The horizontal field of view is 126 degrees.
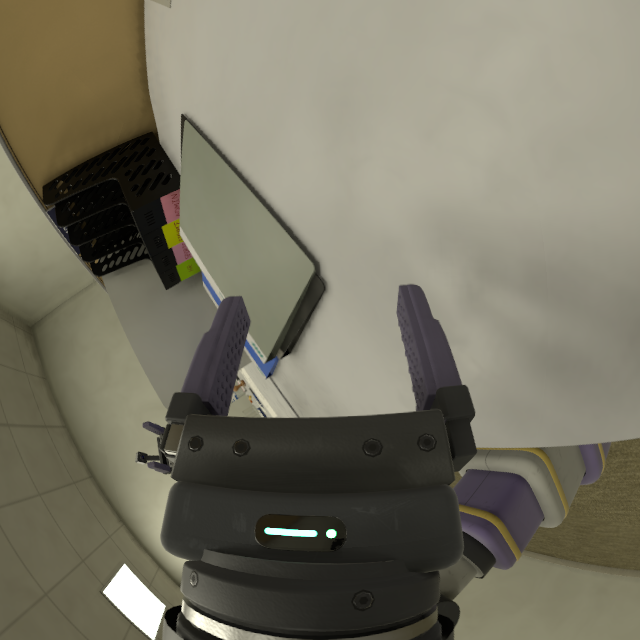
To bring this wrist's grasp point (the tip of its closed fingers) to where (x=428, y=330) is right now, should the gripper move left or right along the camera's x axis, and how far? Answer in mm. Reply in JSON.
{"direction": "right", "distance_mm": 39}

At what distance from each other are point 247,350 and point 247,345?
1.13 inches

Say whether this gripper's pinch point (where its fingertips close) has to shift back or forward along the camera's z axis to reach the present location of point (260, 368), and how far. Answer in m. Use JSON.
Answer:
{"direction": "forward", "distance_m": 0.549}

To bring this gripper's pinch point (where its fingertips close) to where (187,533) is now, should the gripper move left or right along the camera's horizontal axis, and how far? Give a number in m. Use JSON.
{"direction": "left", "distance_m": 0.030}

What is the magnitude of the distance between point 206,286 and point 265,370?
279 millimetres

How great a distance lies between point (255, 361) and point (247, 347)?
0.128 feet

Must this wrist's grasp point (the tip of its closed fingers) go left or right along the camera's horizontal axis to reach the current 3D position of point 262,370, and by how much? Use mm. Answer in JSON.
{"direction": "left", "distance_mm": 137}

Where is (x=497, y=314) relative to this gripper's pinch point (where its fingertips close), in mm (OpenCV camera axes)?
(94, 4, 4)

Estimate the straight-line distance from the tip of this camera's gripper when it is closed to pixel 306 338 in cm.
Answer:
25.4

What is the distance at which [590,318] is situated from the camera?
8.9 centimetres

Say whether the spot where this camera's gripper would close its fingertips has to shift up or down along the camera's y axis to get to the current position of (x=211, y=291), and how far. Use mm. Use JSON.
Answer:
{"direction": "up", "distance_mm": 65}

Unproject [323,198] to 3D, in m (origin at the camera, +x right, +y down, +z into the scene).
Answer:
(0.003, -0.090, 0.202)

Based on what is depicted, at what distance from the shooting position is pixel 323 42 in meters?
0.114

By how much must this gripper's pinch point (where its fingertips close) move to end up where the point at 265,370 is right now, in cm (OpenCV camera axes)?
(-12.5, 12.3, 52.2)

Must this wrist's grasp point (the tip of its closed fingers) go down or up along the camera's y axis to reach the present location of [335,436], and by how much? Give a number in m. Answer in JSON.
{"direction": "down", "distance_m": 0.035}

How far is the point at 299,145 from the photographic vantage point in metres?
0.187

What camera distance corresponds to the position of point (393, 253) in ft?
0.580

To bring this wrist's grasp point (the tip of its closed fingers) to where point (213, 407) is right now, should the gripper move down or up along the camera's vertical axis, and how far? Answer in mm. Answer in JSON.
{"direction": "down", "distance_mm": 37}

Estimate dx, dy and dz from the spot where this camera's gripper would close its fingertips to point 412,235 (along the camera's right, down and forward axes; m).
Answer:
(0.053, -0.041, 0.026)

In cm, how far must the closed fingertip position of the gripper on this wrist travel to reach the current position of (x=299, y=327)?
21.7
